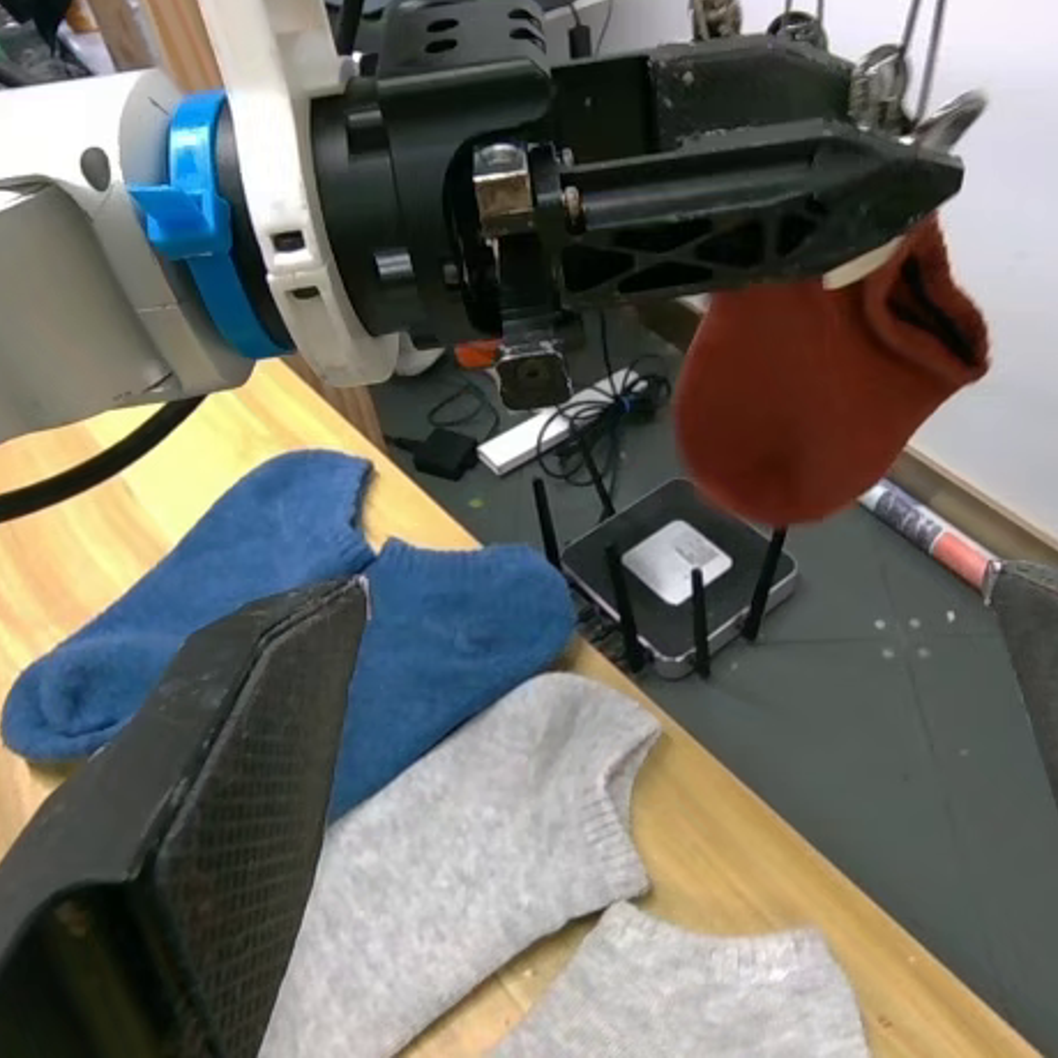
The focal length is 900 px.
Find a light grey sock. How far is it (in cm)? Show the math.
Location: (496, 844)
Edge pixels: (391, 783), (506, 962)
Size in pixels = √((506 - 391)² + (962 - 783)²) = 213 px
Actual size ≈ 7.0 cm
Distance from the camera = focal length × actual size / size in pixels = 900 × 7.0 / 213 = 29.6 cm
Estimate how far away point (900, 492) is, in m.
1.203
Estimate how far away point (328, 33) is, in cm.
14.9
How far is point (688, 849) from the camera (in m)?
0.291
